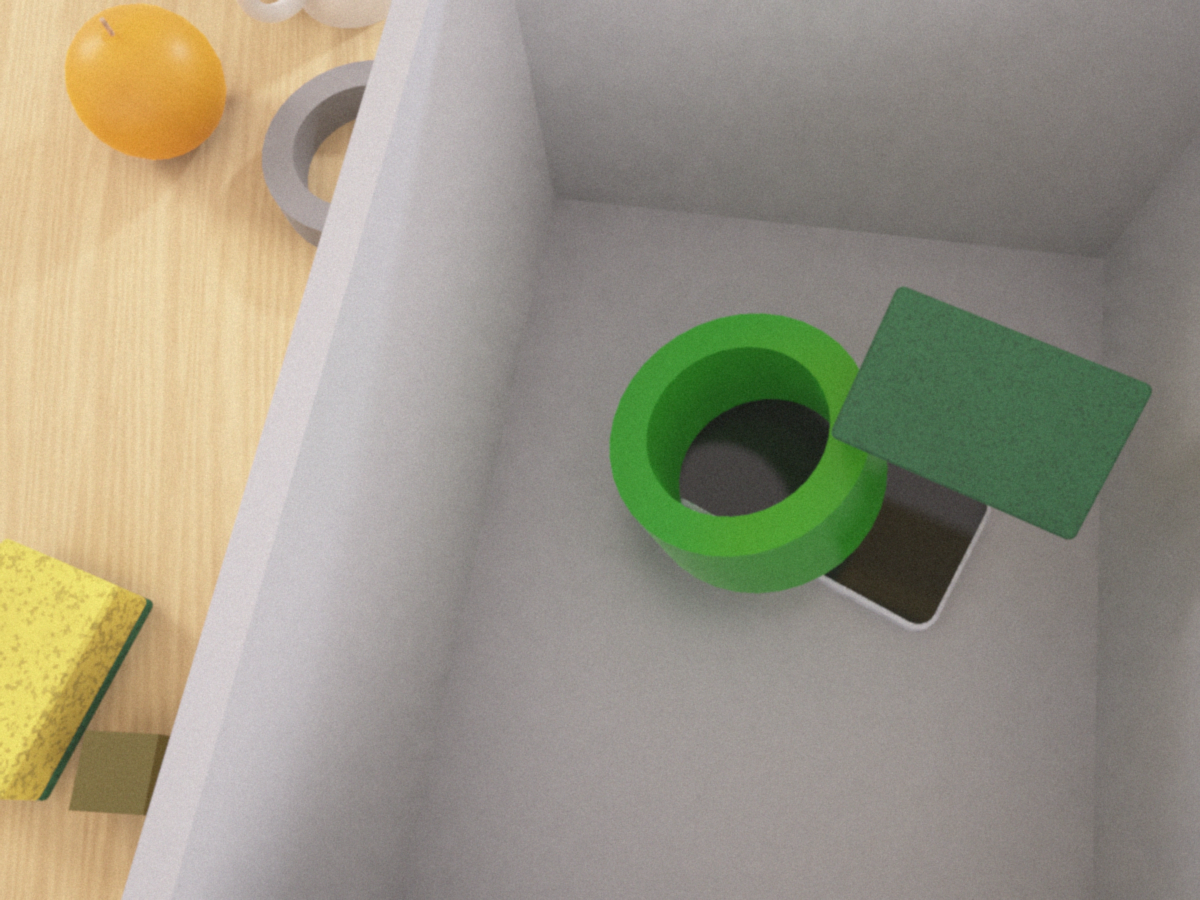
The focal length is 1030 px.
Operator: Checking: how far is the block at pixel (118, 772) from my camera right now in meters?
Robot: 0.43m.
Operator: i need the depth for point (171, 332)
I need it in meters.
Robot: 0.54m.
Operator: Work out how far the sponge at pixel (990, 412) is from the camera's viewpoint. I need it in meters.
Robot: 0.36m.
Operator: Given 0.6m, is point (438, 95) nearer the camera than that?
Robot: Yes.
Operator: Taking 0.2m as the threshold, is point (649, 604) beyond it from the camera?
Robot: Yes.
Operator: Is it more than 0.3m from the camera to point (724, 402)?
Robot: Yes.
